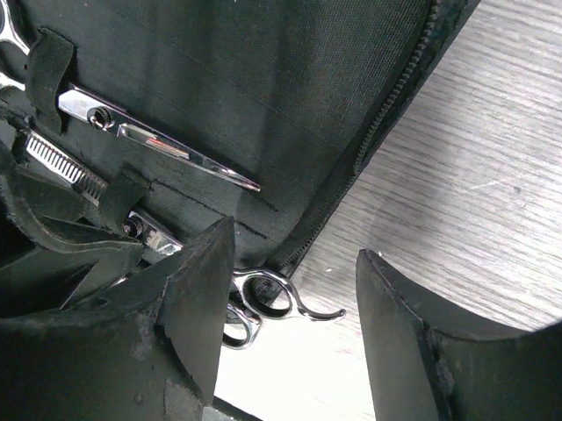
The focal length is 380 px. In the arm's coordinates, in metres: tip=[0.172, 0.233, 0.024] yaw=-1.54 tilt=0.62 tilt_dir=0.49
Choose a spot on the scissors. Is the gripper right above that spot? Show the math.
Scissors: pixel (78, 101)
Where the gripper would land: (299, 244)
Error right in the image ~ -0.092 m
Error up in the image ~ 0.057 m
Image right, in the arm's axes = (cos(yaw), sin(yaw)) = (cos(-1.54), sin(-1.54)) = (0.031, -1.000)
Image up, in the arm's axes = (-sin(yaw), cos(yaw)) = (1.000, 0.031)
Move = error right * image right + error up * image up = -0.092 * (0.031, -1.000) + 0.057 * (1.000, 0.031) = (0.054, 0.094) m
New position = tip + move = (0.172, 0.233) + (0.054, 0.094) = (0.226, 0.327) m
Distance to move = sqrt(0.054**2 + 0.094**2) = 0.108 m
Lined up (within 0.02 m)? 0.108 >= 0.02, so no
